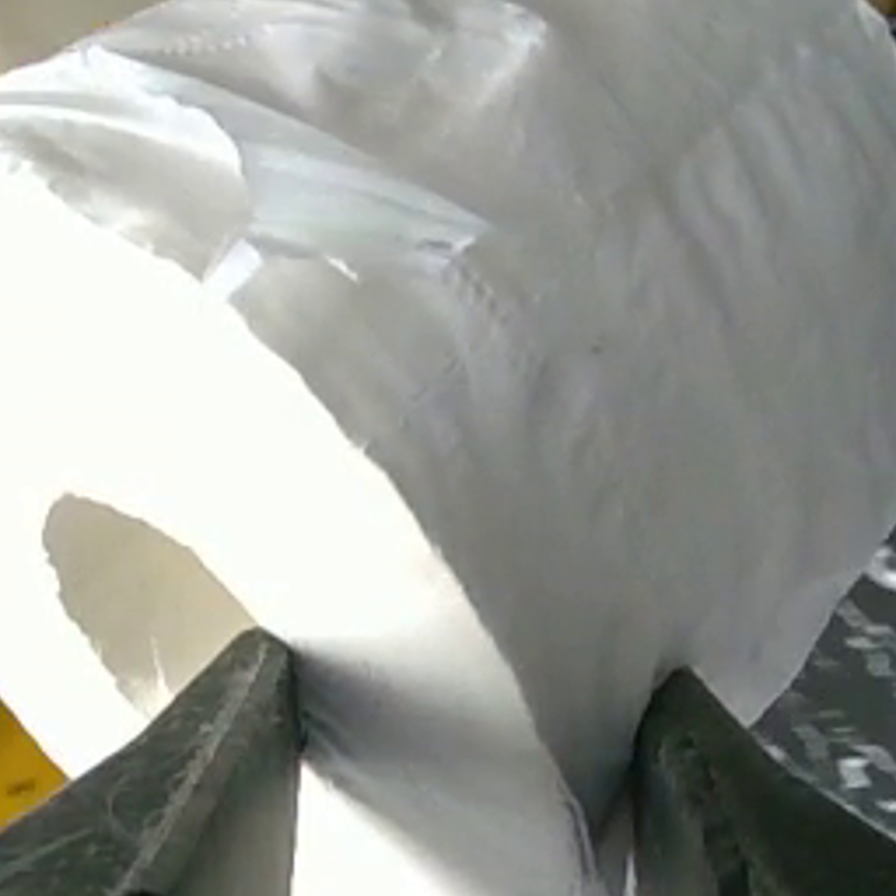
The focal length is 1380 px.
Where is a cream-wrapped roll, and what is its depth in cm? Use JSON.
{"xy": [460, 302], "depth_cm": 11.0}
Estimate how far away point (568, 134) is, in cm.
12.2
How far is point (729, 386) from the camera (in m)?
0.130
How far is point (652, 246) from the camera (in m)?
0.124
